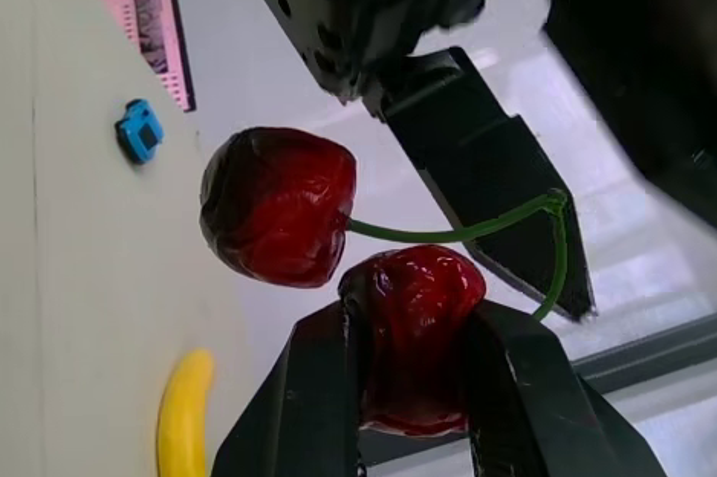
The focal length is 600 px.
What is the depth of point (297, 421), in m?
0.07
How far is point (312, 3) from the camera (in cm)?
11.3
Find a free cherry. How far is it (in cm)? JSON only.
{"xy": [277, 202], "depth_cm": 10.5}
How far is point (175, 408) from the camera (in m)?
0.46
